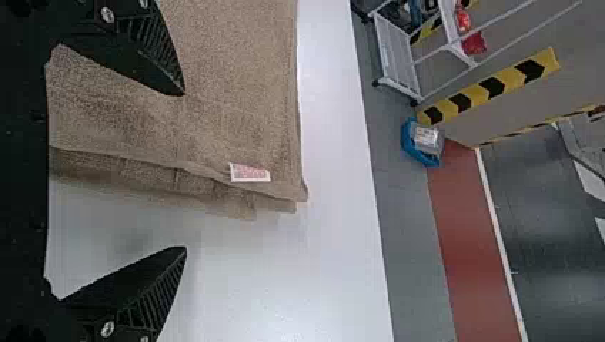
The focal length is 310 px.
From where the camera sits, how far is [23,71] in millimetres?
94

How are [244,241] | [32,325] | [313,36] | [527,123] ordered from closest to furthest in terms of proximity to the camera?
[32,325], [244,241], [313,36], [527,123]

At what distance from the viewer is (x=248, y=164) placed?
0.767 feet

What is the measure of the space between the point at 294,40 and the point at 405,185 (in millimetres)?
1625

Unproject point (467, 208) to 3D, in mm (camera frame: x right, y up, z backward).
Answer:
(1156, -283, -2224)

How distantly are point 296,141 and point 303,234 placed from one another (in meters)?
0.079

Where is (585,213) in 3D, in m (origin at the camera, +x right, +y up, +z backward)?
(4.104, -0.641, -4.525)

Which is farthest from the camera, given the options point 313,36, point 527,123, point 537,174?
point 537,174

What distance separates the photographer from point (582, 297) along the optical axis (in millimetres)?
3223

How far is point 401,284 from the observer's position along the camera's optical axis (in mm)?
1535

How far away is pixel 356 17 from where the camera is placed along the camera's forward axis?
203.6cm

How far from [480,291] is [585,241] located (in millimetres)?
3283

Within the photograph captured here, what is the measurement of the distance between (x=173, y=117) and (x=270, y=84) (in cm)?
9.5

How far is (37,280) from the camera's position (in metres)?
0.094

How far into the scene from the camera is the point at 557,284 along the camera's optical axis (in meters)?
2.896

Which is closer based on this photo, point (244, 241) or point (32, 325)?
point (32, 325)

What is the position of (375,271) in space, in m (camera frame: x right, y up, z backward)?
(0.066, -0.098, -0.298)

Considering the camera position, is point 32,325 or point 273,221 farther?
point 273,221

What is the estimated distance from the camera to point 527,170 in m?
3.427

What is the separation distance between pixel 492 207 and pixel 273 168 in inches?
108.57

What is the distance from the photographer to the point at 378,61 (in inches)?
80.32

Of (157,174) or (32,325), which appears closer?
(32,325)

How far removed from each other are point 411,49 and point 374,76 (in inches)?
21.86
